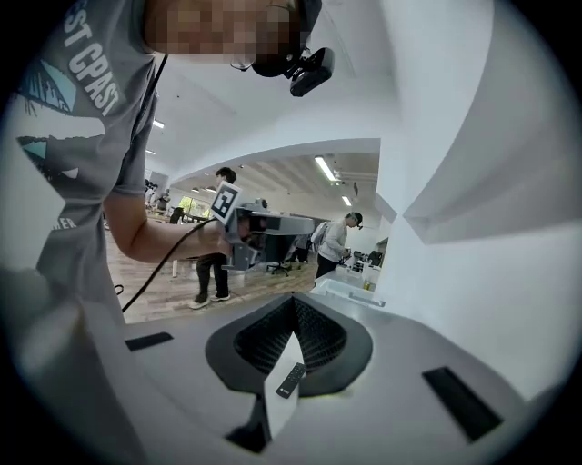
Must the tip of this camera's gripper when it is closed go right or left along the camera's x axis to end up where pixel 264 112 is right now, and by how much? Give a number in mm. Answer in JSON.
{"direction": "left", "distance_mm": 441}

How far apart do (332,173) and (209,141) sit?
3002 mm

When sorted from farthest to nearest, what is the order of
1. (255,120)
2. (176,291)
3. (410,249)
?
(255,120), (176,291), (410,249)

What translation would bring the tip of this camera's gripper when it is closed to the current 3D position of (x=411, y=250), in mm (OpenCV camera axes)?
(705, 67, 554)

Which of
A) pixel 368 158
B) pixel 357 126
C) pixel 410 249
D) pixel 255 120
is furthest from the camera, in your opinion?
pixel 368 158

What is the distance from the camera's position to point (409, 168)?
2.067ft

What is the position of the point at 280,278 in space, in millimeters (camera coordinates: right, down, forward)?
(-293, 1141, 3116)

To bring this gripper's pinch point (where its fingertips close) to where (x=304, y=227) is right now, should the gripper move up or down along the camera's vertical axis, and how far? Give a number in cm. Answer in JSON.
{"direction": "up", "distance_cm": 5.7}

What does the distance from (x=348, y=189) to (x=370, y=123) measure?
11.926 ft

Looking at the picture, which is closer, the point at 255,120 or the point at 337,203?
the point at 255,120

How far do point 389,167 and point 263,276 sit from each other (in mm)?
2993

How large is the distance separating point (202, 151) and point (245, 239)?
145.79 inches

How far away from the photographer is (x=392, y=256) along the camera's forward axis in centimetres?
73.1

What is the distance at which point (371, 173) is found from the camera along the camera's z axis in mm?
3107

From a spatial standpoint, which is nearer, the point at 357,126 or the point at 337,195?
the point at 357,126

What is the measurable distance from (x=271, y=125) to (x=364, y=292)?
2.101 metres

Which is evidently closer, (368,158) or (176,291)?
(176,291)

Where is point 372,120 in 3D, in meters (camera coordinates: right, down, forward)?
(0.696, -0.963, 0.917)

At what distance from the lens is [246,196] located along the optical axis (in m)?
0.222

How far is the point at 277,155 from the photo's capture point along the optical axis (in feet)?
5.681

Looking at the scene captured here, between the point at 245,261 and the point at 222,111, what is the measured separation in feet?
11.165

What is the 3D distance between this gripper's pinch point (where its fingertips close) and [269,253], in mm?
144

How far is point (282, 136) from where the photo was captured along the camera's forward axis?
1.471 m

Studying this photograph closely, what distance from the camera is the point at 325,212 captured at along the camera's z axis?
475.8cm

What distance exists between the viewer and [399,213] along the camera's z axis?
734mm

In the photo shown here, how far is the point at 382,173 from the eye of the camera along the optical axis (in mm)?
802

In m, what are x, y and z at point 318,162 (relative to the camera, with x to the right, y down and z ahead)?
(0.543, -1.436, 2.713)
